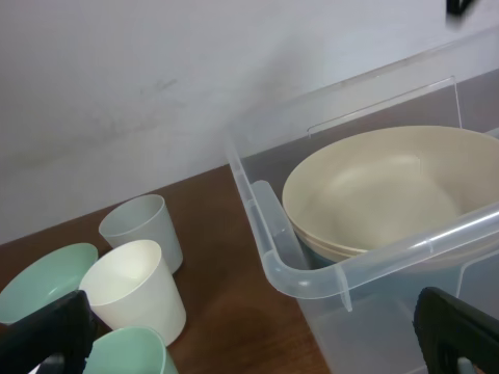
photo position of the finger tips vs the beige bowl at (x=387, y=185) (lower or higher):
lower
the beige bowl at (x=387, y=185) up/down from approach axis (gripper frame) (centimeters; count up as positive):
-9
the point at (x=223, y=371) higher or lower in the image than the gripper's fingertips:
lower
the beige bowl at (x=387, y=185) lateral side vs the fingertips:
right
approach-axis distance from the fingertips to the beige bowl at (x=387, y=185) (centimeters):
27
